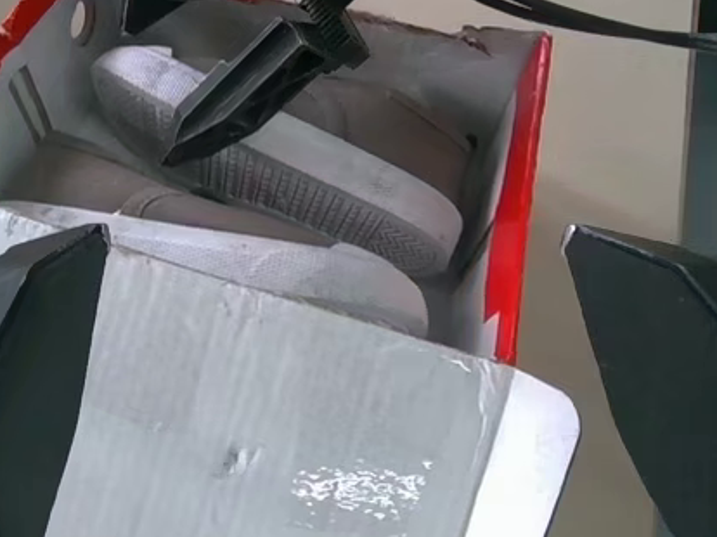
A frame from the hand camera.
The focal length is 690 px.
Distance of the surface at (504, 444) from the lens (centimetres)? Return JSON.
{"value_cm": 18.7}
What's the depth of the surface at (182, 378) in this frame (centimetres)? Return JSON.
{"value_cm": 19.5}
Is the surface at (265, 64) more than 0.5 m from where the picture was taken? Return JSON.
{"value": false}
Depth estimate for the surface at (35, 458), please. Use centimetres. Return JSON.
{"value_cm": 7.4}
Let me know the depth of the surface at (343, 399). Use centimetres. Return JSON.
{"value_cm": 19.4}
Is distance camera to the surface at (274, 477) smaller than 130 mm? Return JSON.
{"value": false}
